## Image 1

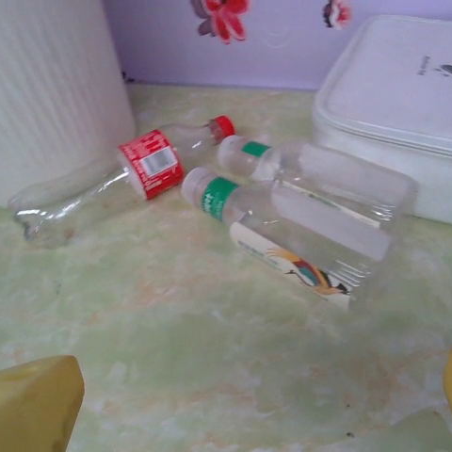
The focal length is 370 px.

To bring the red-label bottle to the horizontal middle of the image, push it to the right.
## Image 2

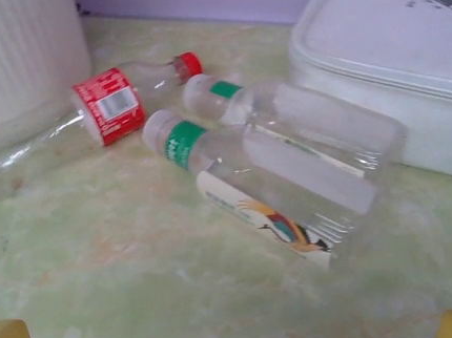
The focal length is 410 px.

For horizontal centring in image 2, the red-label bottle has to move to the right.
